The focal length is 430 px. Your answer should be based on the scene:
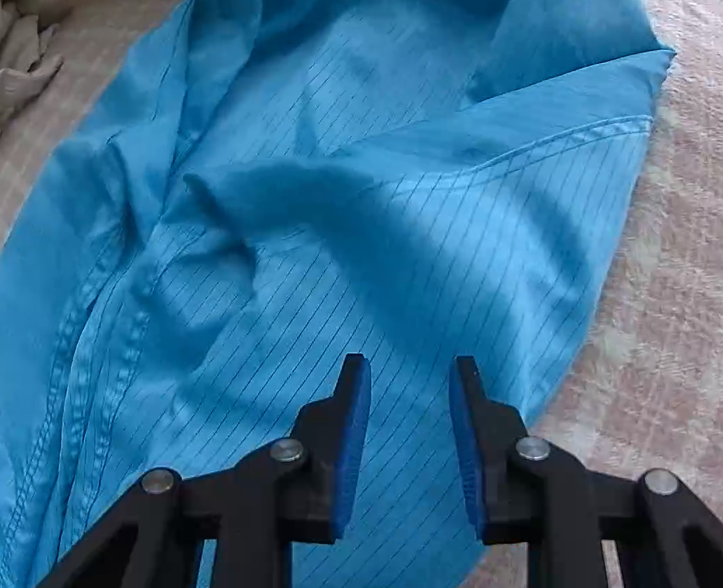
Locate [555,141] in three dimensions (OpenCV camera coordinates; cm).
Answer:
(6.6, -5.2, 13.2)

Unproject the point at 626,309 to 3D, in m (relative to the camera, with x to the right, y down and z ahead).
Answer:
(0.080, 0.006, 0.115)

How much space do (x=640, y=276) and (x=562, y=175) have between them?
0.043 metres

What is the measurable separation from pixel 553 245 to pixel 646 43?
114 mm

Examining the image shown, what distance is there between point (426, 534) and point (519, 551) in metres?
0.028

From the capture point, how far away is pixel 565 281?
12.5 cm

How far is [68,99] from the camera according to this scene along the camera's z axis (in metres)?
0.237

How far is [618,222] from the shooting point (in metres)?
0.123

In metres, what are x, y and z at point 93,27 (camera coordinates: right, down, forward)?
(-0.242, -0.220, 0.270)

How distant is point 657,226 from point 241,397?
0.152m

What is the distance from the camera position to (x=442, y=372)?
0.126m

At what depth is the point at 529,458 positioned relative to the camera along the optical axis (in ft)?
0.236

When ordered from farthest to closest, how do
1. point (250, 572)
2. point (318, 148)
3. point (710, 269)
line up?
point (318, 148) > point (710, 269) > point (250, 572)

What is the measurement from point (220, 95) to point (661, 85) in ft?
0.676

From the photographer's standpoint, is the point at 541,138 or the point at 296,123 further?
the point at 296,123

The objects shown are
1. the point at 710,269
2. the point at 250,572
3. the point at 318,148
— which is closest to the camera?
the point at 250,572

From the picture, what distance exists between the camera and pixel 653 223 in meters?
0.119

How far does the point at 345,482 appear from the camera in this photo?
0.258 ft

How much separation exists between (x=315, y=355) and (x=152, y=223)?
10.1cm

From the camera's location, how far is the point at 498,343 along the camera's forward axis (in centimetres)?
11.9

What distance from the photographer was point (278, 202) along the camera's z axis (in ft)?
0.516

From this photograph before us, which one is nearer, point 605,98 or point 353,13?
point 605,98

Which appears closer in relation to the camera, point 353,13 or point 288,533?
point 288,533
